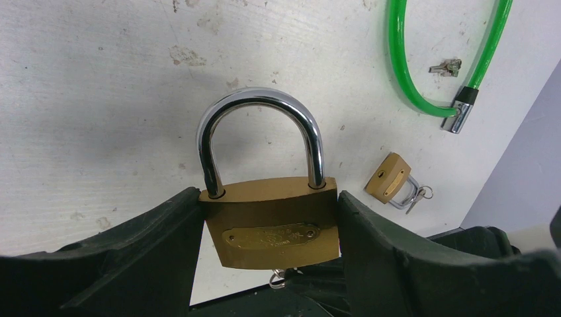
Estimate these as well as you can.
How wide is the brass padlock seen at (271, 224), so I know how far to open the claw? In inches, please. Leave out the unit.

2.2

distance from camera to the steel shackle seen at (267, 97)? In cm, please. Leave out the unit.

11.7

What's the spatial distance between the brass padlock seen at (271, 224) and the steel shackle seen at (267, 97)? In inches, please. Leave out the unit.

2.4

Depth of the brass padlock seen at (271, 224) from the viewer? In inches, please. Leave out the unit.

5.4

